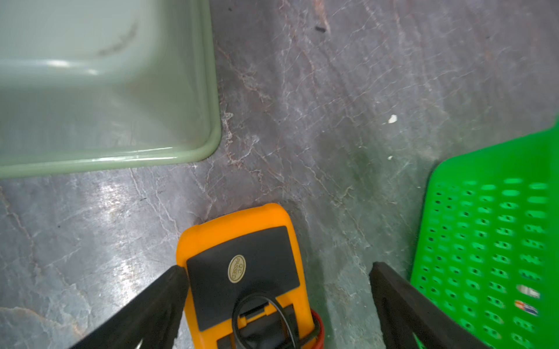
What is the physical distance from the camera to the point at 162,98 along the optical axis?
0.057 metres

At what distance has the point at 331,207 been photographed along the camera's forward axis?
160 millimetres

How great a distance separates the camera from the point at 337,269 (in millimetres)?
157

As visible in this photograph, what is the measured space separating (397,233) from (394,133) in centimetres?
8.6

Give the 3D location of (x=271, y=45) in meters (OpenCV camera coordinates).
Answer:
(-0.006, -0.091, 0.157)

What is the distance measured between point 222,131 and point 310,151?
7.0 centimetres

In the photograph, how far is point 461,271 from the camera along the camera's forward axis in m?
0.133

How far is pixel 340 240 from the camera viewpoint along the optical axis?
6.29 inches

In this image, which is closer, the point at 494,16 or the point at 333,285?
the point at 333,285

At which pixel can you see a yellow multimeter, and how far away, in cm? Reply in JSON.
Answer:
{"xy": [242, 238], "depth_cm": 10.6}

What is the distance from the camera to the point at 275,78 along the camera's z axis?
155 millimetres

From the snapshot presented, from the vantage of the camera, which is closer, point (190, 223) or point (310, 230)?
point (190, 223)

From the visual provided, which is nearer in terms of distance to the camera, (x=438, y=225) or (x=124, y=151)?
(x=124, y=151)

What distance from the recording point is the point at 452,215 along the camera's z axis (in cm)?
14.8

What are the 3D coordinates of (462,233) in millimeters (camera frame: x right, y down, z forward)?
(130, 45, 138)

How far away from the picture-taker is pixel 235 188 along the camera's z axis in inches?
5.57

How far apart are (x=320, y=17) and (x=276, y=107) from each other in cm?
8.8

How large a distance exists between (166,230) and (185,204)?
0.75 inches

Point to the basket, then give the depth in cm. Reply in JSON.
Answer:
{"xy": [484, 230], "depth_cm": 12.7}
